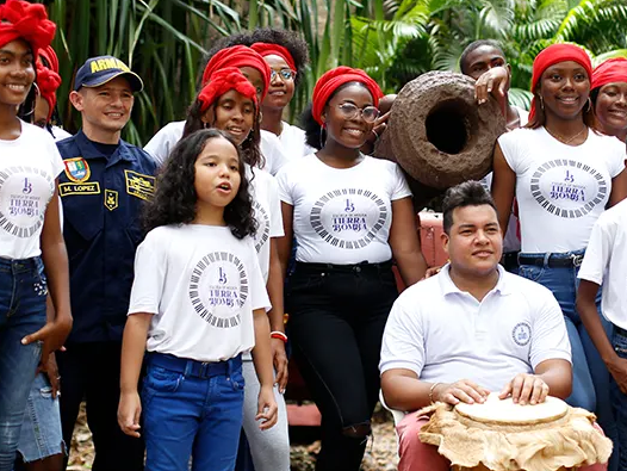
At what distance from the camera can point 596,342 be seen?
168 inches

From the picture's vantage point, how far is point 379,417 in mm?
7950

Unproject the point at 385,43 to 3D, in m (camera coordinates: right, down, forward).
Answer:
(0.65, -1.72, 10.28)

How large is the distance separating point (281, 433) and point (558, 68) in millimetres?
1783

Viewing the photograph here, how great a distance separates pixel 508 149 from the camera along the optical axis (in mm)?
4518

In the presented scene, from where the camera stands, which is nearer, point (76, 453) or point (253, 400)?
point (253, 400)

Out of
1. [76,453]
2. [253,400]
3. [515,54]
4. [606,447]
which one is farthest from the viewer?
[515,54]

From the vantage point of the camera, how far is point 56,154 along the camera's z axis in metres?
3.93

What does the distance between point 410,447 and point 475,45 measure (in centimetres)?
228

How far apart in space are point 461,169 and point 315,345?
889mm

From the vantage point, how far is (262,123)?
506 centimetres

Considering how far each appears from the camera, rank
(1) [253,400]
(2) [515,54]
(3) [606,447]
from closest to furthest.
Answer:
(3) [606,447]
(1) [253,400]
(2) [515,54]

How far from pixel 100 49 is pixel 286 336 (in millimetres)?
2779

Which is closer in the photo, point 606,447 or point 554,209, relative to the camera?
point 606,447

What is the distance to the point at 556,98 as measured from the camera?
14.9 ft

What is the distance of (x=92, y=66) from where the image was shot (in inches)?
170

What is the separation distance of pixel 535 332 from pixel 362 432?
2.60 ft

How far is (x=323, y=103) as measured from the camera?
4.69 metres

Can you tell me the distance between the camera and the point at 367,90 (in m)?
4.64

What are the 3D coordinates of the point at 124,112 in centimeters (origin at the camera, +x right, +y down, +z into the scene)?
(-70, -46, 430)

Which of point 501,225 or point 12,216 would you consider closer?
point 12,216

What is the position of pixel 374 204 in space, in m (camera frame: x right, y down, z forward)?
(0.24, -0.12, 4.55)

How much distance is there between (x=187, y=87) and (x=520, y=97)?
3.74 m
